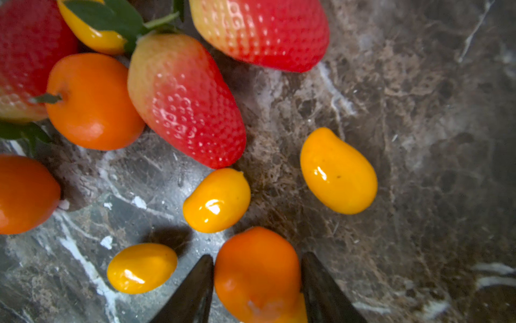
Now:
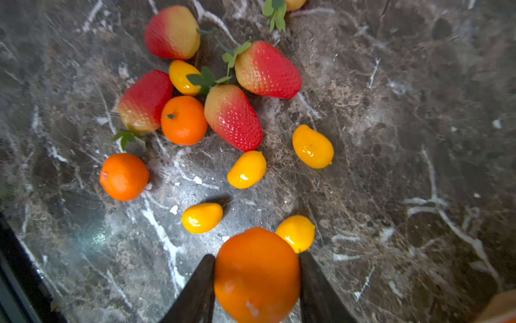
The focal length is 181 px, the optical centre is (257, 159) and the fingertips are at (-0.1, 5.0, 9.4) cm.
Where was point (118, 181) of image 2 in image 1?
out of view
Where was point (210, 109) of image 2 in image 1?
[136, 88]
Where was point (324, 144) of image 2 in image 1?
[361, 173]
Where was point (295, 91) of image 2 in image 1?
[315, 58]
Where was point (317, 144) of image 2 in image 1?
[350, 172]
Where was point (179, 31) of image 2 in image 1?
out of view
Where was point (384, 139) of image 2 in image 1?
[465, 164]
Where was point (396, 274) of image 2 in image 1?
out of view
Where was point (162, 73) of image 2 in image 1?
[46, 1]
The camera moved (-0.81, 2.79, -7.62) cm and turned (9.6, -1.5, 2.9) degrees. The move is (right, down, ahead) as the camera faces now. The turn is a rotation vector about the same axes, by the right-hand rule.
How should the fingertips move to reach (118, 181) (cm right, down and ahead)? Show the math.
Match in image 1: out of view, so can't triangulate
Depth by eye ≈ 16.6 cm
Right of the camera = (x - centre x) * depth / focal length = (118 - 257) * 16.6 / 181 = -12.7 cm
Down from the camera = (y - centre y) * depth / focal length = (181 - 159) * 16.6 / 181 = 2.0 cm
Offset = (right, down, depth) - fingertips = (-12.7, 2.0, 16.6) - (-0.1, 5.0, 9.4) = (-12.6, -3.0, 7.2) cm
Between the fingers? no
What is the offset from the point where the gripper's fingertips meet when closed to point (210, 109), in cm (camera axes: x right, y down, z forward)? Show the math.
Match in image 1: (136, 88)
Lens distortion: small
With the camera's turn undone = (136, 88) rotated by (-9.6, 1.5, -2.9) degrees = (146, 128)
Shift in x = 146 - 210 = -64 px
Pixels from centre = 146 - 257 = -111 px
Depth = (focal length * move right - pixels from centre * move ahead) / shift = (181 * (-0.81) - (-111) * (-7.62)) / (-64) = (-146.61 - 845.82) / (-64) = -992.43 / (-64) = 15.5 cm
Right of the camera ≈ -4.1 cm
Down from the camera ≈ -4.0 cm
Offset = (right, down, depth) - fingertips = (-4.1, -4.0, 15.5) - (-0.1, 5.0, 9.4) = (-4.0, -9.0, 6.1) cm
Between the fingers? no
